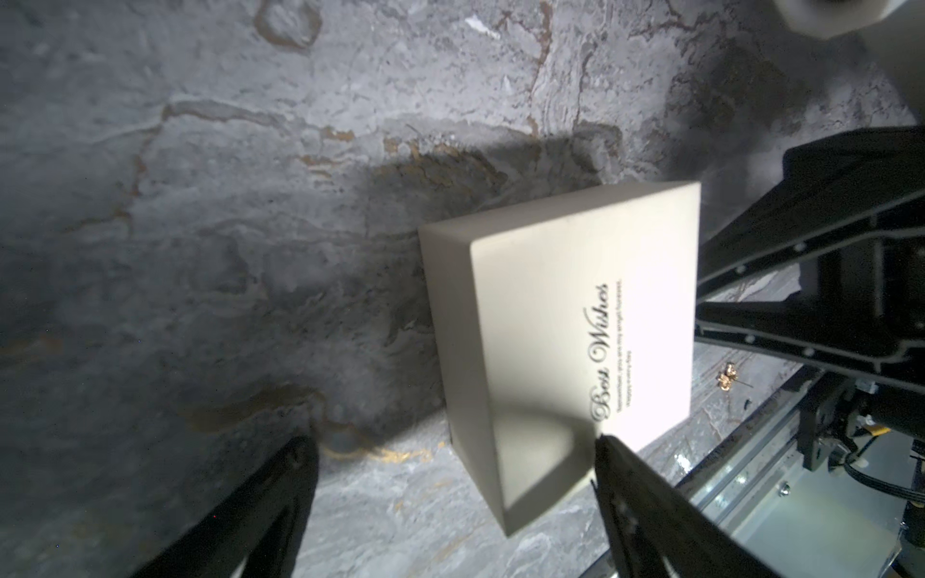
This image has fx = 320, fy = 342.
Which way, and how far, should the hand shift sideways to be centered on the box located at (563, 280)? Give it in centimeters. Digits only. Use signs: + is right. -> 2.7
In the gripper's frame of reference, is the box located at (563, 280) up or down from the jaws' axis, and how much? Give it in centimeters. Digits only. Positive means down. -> -5.0
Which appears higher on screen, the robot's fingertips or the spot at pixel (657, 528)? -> the robot's fingertips
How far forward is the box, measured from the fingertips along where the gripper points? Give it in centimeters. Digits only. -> 1.0
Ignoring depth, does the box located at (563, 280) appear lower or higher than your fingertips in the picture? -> higher
